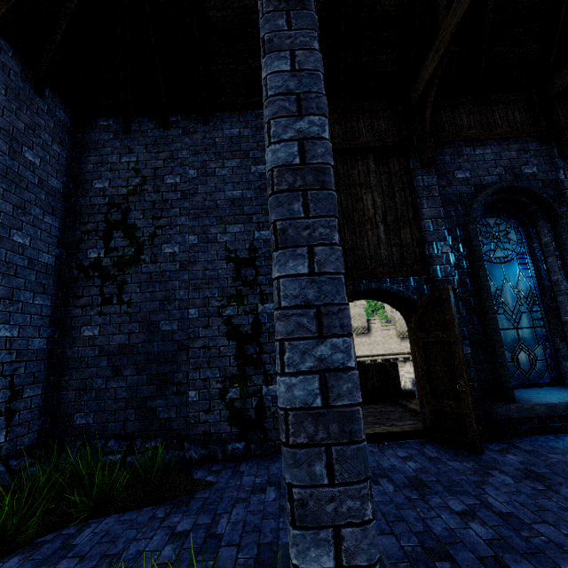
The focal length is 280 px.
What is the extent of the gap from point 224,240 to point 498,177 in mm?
5921

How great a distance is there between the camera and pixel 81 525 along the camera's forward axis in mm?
3221

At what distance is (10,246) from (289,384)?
5.46 metres

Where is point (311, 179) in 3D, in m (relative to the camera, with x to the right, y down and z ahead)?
(0.19, -0.72, 1.95)

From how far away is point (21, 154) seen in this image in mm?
4910

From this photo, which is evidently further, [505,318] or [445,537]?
[505,318]

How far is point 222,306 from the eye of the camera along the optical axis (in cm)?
549

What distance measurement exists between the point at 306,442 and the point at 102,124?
7763mm

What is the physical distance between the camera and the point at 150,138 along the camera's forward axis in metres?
6.28

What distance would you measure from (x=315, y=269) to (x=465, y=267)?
5.08m

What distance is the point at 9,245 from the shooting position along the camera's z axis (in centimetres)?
457

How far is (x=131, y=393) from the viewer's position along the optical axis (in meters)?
5.18

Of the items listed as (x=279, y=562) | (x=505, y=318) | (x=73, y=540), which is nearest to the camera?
(x=279, y=562)

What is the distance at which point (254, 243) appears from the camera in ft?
18.9

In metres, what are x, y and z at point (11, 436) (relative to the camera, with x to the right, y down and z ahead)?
(-4.22, 2.35, 4.39)

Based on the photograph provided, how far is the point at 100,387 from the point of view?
5.21 m

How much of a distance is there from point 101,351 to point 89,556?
10.9 ft

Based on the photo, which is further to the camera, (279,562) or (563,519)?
(563,519)

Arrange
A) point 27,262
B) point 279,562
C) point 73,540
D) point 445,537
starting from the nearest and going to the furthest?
point 279,562 → point 445,537 → point 73,540 → point 27,262

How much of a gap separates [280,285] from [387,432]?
5.05m

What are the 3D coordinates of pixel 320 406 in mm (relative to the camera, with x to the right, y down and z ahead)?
(212, 704, 1638)

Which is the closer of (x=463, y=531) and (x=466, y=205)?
(x=463, y=531)

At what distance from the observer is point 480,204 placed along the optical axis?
558 centimetres
